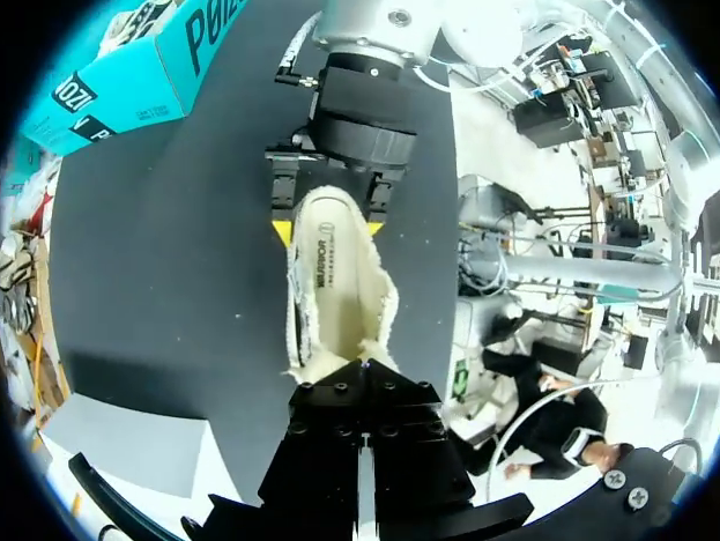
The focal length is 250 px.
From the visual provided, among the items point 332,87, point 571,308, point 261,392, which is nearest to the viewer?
point 332,87

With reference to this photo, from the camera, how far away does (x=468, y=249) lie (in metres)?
1.08

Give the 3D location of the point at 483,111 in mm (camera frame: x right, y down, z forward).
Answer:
(967, -1261, 1444)

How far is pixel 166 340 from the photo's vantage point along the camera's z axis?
21.4 cm

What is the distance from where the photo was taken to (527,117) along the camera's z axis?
1342 millimetres

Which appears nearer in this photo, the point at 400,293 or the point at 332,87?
the point at 332,87

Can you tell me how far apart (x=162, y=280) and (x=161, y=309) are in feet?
0.11

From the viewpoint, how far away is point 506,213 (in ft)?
3.36

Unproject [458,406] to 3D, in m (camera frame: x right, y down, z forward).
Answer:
(0.688, 0.953, 1.426)

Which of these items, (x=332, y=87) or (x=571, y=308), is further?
(x=571, y=308)

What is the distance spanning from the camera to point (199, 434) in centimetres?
20.4

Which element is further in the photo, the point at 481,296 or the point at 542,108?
the point at 542,108

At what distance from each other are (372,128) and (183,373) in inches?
12.73

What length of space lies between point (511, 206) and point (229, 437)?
1.26 meters

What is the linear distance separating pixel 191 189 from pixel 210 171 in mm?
30

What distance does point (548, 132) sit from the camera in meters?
1.32

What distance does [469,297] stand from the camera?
40.72 inches

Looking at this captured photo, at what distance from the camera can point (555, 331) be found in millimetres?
1682

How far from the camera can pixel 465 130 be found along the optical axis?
135.7 cm

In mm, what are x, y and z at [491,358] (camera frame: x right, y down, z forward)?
(763, 511, 1204)

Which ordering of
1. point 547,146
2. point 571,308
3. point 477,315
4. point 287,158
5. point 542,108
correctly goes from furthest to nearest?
point 571,308
point 547,146
point 542,108
point 477,315
point 287,158

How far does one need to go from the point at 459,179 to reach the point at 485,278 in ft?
1.54

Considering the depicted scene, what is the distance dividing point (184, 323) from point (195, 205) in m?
0.14
